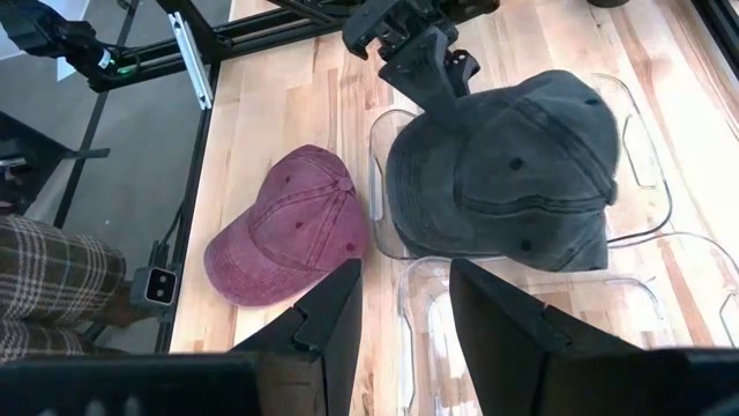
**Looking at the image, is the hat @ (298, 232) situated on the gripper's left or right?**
left

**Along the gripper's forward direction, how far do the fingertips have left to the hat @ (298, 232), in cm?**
approx. 28.6 centimeters

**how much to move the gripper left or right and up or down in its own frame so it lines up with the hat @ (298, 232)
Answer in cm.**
left 9.8 centimeters, down 11.6 centimeters

